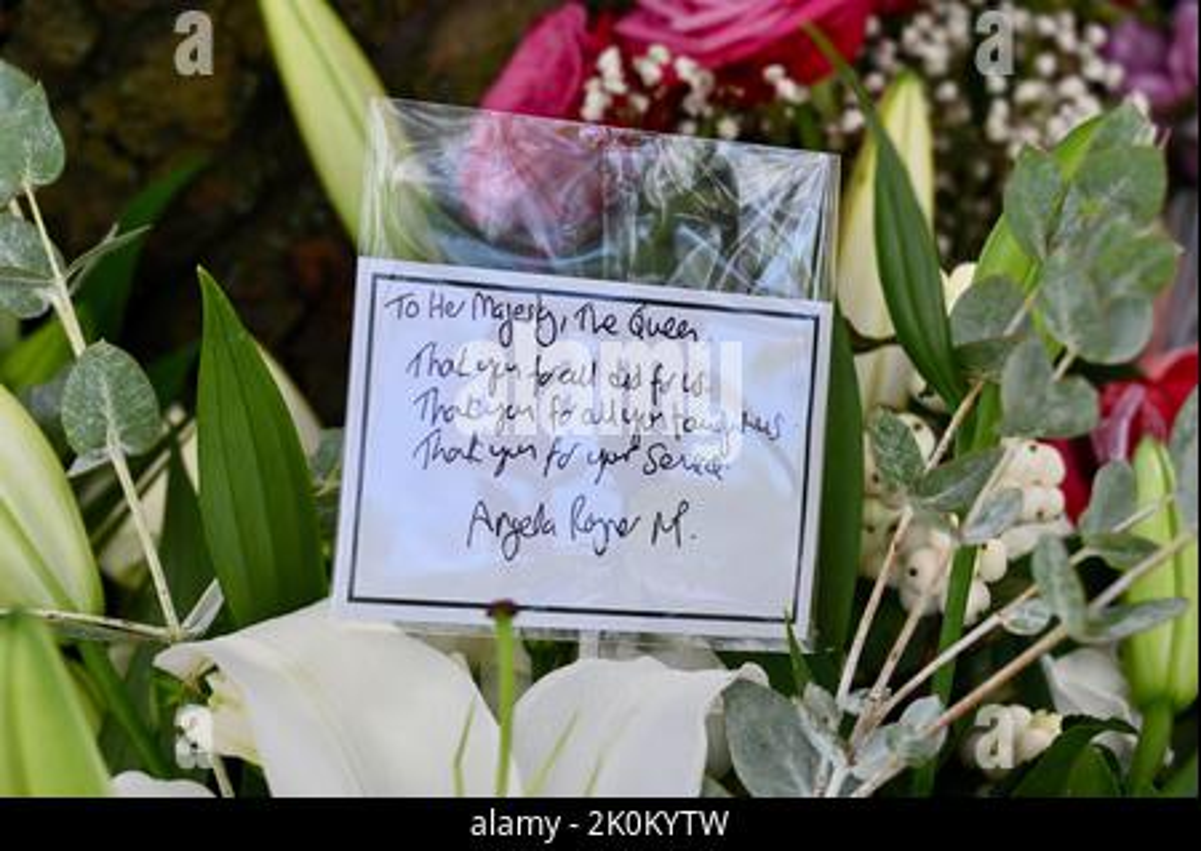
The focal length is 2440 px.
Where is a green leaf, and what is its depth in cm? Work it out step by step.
Position in the image: (906, 252)
Opposite edges: (812, 28), (951, 406)
Size in pixels = sqrt((951 - 812)**2 + (406 - 28)**2) = 403 px
Actual size ~ 9.1 cm
Distance from the camera = focal length * actual size / size in pixels = 2440 * 9.1 / 403 = 55.1 cm
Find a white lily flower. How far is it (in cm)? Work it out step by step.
Position in the image: (431, 705)
Opposite edges: (158, 662), (703, 742)
Size in pixels = sqrt((703 - 158)**2 + (742 - 662)**2) = 551 px
Actual size ~ 11.5 cm
Distance from the camera = focal length * actual size / size in pixels = 2440 * 11.5 / 551 = 50.9 cm
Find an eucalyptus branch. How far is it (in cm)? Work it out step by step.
Position in the image: (116, 449)
Opposite edges: (25, 188), (180, 636)
Size in pixels = sqrt((180 - 25)**2 + (636 - 188)**2) = 474 px
Actual size ~ 10.3 cm
Distance from the camera = focal length * actual size / size in pixels = 2440 * 10.3 / 474 = 53.0 cm
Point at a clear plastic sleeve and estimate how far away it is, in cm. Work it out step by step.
Position in the image: (596, 228)
Opposite edges: (366, 164), (831, 297)
Size in pixels = sqrt((831 - 366)**2 + (297 - 164)**2) = 484 px
Actual size ~ 11.1 cm
Distance from the camera = focal length * actual size / size in pixels = 2440 * 11.1 / 484 = 56.0 cm
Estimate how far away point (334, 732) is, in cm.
50.0
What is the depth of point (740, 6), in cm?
70.6
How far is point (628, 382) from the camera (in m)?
0.544
